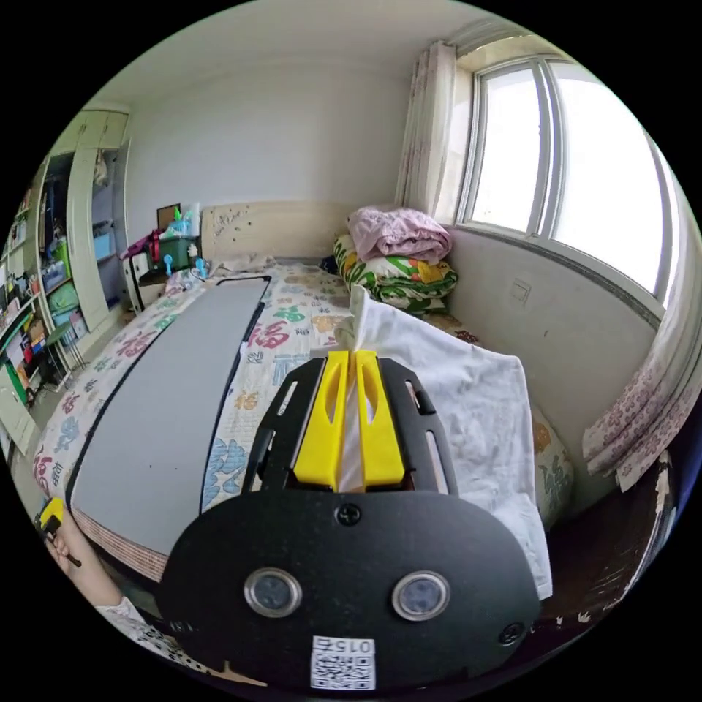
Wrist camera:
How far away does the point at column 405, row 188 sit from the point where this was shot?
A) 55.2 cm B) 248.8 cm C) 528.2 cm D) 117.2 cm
B) 248.8 cm

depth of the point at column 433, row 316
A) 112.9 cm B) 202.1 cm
B) 202.1 cm

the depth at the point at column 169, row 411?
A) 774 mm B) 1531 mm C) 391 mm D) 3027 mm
A) 774 mm

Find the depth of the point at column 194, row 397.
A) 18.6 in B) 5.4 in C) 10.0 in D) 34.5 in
D) 34.5 in

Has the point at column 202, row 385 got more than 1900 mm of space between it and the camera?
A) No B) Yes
A) No

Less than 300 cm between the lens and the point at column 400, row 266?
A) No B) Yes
B) Yes

